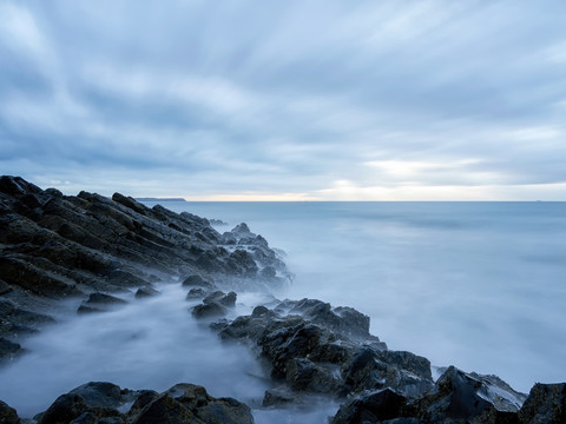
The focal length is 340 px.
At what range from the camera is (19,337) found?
847 centimetres

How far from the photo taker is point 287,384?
278 inches

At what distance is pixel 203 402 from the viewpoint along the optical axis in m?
5.35

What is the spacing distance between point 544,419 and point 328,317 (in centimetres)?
740

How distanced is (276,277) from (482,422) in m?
15.4

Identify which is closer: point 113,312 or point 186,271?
point 113,312

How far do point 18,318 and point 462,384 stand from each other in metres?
10.3

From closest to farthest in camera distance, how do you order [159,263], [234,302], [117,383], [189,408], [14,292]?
[189,408], [117,383], [14,292], [234,302], [159,263]

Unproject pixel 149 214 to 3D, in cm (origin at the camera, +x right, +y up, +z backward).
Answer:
(-769, -19, -1973)

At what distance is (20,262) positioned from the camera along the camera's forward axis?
10563 mm

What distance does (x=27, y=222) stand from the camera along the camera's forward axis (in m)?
12.9

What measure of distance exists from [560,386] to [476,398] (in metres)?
1.00

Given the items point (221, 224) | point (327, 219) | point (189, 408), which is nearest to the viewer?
point (189, 408)

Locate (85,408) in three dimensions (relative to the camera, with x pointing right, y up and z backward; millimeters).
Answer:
(-2831, -2821, -4927)

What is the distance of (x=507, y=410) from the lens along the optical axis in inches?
169

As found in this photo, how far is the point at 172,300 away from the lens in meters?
11.9

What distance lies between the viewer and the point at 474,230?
5401cm

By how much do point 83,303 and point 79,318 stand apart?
0.70m

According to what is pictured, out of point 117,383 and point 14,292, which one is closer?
point 117,383

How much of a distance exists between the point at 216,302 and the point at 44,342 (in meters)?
4.70

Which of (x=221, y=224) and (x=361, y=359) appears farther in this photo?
(x=221, y=224)

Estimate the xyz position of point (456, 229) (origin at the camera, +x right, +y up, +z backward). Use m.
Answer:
(28.52, -2.85, -55.63)

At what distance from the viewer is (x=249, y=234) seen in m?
31.2
